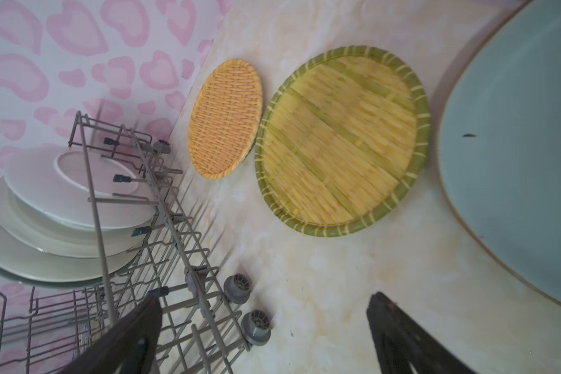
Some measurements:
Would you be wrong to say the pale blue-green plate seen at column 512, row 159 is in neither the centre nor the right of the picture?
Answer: yes
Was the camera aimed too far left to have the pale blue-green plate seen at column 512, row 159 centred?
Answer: yes
